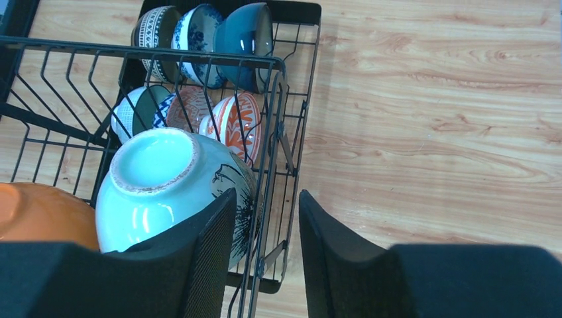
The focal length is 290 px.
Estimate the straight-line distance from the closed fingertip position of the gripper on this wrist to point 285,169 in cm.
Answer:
29.5

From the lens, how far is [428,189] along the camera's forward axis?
41.9 cm

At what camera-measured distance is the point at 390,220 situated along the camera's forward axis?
41.6cm

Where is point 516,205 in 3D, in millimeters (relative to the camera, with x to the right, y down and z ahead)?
(340, 69, 403)

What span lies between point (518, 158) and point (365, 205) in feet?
0.770

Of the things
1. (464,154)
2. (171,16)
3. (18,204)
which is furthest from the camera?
(464,154)

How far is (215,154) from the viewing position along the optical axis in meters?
0.184

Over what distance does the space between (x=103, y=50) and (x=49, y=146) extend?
38.0 cm

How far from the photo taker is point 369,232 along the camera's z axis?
0.416 metres

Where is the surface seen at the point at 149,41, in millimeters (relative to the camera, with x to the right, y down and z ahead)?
(-175, -157, 383)

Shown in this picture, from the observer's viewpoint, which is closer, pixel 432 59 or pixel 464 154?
pixel 464 154

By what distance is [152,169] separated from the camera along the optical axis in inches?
6.54

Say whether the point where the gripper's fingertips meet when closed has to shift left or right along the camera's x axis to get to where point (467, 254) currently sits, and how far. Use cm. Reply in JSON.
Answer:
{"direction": "right", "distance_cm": 2.8}

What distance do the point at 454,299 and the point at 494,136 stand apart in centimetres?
50.1

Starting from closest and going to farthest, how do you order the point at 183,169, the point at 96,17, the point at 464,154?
1. the point at 183,169
2. the point at 464,154
3. the point at 96,17

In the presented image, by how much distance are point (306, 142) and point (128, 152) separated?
0.309 m

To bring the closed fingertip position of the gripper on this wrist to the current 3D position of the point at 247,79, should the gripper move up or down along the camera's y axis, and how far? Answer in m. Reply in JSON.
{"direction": "up", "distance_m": 0.123}

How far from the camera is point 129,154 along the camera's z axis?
0.568 ft

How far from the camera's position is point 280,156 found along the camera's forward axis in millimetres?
450

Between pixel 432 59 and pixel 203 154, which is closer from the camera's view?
pixel 203 154

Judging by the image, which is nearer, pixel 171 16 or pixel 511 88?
pixel 171 16

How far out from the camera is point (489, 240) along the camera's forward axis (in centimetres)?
39.8

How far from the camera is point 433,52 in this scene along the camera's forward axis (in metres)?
0.460

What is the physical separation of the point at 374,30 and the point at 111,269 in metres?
0.527

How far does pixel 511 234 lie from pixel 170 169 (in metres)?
0.464

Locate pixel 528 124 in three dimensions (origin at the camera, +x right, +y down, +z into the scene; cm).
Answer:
(37.5, -5.0, 42.3)

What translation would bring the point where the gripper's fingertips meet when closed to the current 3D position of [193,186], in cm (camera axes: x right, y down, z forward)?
(-4.3, -0.3, 1.5)
